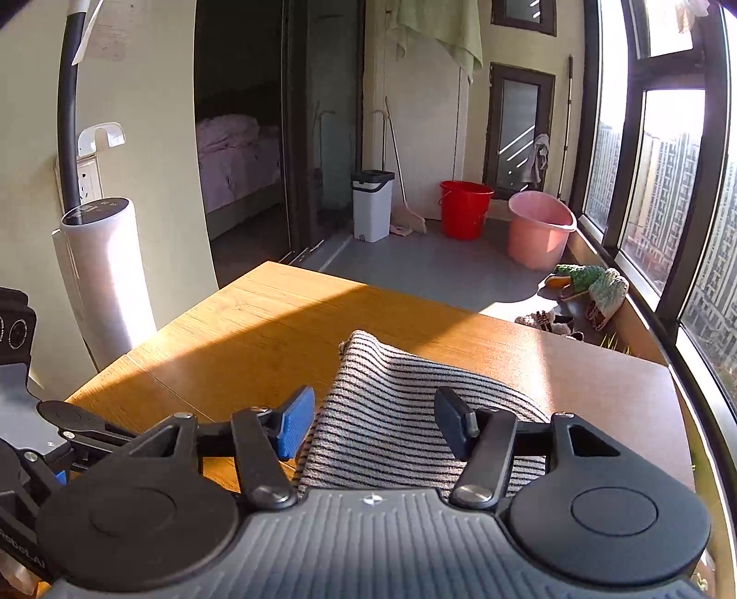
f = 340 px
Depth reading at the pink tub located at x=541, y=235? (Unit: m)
1.64 m
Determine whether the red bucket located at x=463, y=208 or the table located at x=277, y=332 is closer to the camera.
The table
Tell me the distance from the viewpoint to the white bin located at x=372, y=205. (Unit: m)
1.84 m
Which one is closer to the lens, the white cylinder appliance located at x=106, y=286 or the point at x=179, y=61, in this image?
The white cylinder appliance located at x=106, y=286
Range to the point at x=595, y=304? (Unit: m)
1.28 m
